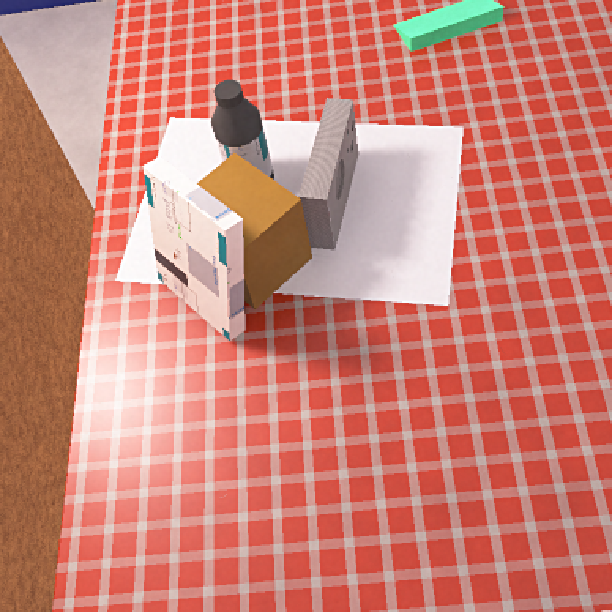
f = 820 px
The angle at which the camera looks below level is 58°.
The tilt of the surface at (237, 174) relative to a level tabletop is 0°.
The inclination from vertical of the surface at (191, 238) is 13°.
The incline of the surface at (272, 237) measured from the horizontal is 89°.
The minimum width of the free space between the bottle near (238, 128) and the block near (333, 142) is 6.4 cm.
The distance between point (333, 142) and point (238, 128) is 10.5 cm.
